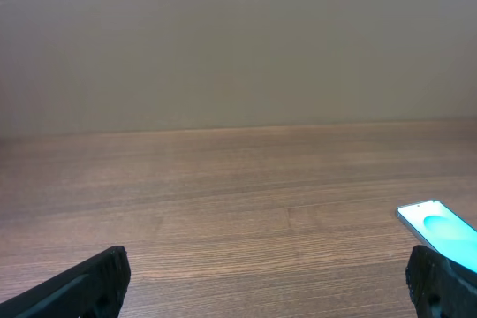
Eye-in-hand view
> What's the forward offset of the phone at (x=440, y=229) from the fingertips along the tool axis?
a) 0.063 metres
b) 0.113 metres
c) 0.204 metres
c
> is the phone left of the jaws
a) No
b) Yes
a
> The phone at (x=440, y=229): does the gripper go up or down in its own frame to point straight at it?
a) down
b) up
a
